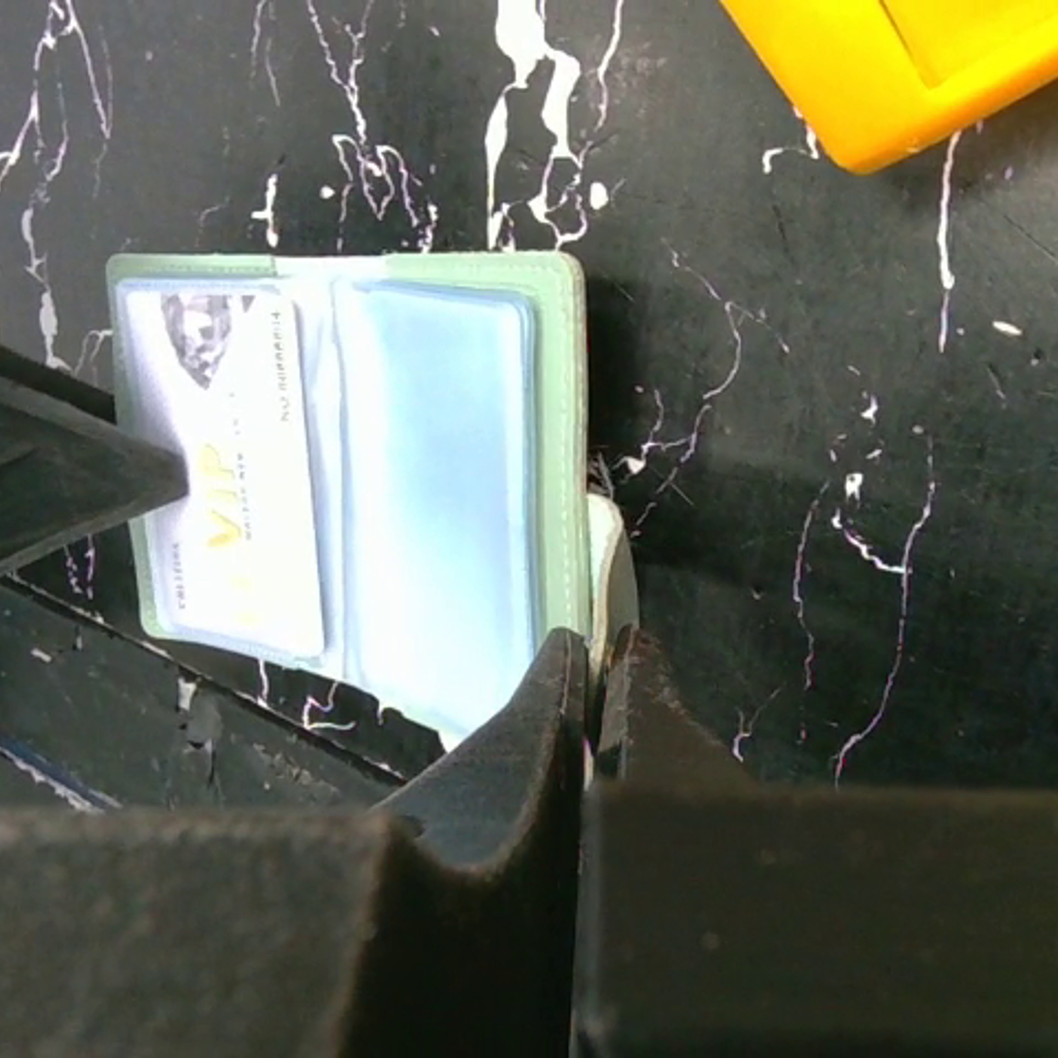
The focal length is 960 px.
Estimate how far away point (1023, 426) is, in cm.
15.4
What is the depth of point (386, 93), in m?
0.201
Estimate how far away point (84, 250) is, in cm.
26.2
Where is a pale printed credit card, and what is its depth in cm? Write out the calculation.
Location: (214, 347)
Edges: (205, 283), (238, 643)
Size in pixels = sqrt((238 - 205)**2 + (643 - 283)**2) = 362 px
True size ~ 8.7 cm
Depth = focal length * true size / size in pixels = 960 * 8.7 / 362 = 23.1 cm
